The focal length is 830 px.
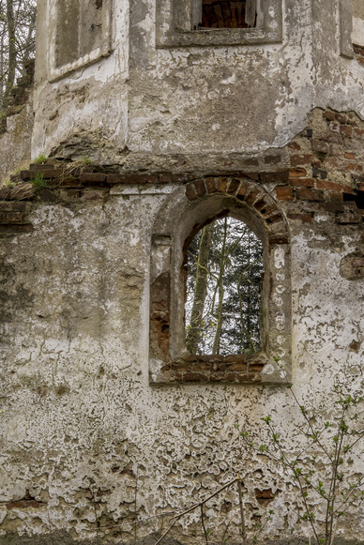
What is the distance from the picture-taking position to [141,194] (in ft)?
19.8

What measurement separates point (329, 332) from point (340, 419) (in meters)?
0.58

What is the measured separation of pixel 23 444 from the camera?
595 cm

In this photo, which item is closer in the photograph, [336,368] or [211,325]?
[336,368]

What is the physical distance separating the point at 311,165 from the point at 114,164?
1.45m

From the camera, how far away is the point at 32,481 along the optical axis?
5.90m

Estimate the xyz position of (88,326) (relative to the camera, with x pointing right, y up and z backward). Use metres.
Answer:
(-0.65, -0.38, -5.99)

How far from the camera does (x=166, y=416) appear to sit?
5.76 meters

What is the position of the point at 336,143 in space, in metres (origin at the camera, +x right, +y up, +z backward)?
(1.14, 0.95, -6.06)

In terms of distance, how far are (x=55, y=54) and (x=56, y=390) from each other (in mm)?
2844

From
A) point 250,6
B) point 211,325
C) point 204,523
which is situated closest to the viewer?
point 204,523

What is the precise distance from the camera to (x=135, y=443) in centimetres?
578

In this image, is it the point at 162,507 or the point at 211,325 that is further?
the point at 211,325

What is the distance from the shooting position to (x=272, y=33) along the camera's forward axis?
6.05 m

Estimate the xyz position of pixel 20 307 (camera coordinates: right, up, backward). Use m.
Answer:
(-1.16, -0.24, -6.10)

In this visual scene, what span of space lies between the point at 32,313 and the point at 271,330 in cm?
172

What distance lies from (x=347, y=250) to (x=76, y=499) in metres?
2.50

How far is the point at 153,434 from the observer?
5757 mm

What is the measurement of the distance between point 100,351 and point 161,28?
2430 mm

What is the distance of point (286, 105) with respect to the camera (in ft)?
19.6

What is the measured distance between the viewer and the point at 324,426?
5.62m

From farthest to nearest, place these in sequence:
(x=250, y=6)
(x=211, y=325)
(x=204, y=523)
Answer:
(x=211, y=325)
(x=250, y=6)
(x=204, y=523)
